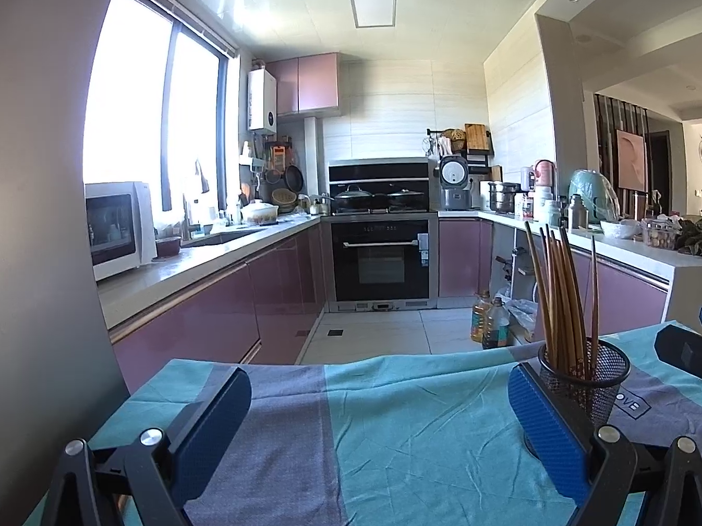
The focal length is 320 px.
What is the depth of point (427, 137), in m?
2.612
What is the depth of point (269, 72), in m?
2.220
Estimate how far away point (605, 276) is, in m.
0.867
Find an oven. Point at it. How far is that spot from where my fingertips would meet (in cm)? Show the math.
Where the fingertips would meet: pixel (377, 360), depth ≈ 13.1 cm
Oven: pixel (382, 264), depth ≈ 241.7 cm
Forward = object depth - fingertip depth = 241.7 - 13.1 = 228.6 cm
Right of the fingertips ≈ 3.3 cm
Down from the fingertips ≈ -13.3 cm
Total distance = √(forward² + right² + down²) = √(228.6² + 3.3² + (-13.3)²) = 229.0 cm
